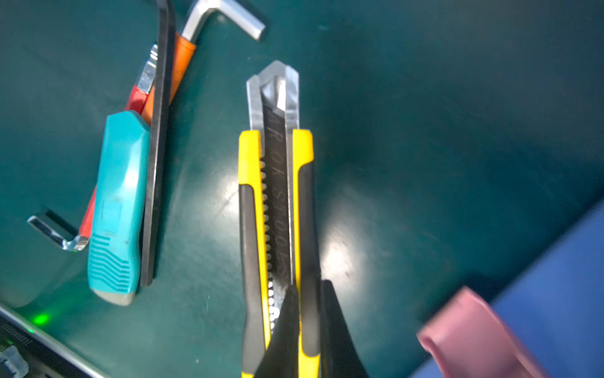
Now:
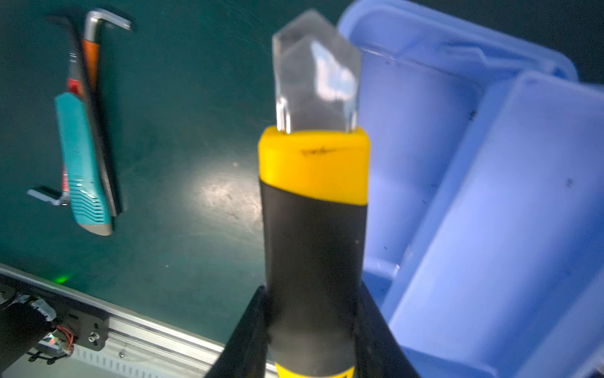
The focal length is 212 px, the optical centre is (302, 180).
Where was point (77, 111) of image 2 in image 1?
[136, 143]
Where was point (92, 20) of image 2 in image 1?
[200, 7]
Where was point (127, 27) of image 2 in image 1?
[255, 33]
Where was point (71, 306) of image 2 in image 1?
[48, 363]
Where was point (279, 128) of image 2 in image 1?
moved
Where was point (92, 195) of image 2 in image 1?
[122, 257]
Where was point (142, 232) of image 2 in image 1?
[176, 313]
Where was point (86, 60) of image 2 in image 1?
[172, 68]
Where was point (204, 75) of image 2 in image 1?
[354, 141]
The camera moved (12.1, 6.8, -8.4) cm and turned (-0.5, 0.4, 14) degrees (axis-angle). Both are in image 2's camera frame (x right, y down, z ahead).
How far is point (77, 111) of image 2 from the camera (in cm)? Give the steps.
Match in image 1: (136, 143)
Lens distortion: small
Without the rotation = (136, 143) rotated by (0.5, -0.4, -14) degrees = (129, 183)
Shift in y = 183 - 111 = 72 px
Pixels from centre = 183 - 180 = 3 px
Depth = (focal length * move down - pixels from centre * move ahead) / shift = (212 * 6.8 - 3 * (-8.4)) / 72 = (1441.6 - (-25.2)) / 72 = 1466.8 / 72 = 20.4 cm
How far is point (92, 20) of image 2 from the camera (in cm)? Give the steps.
Match in image 1: (200, 7)
Lens distortion: small, but non-square pixels can throw off triangulation
Depth ~ 20.2 cm
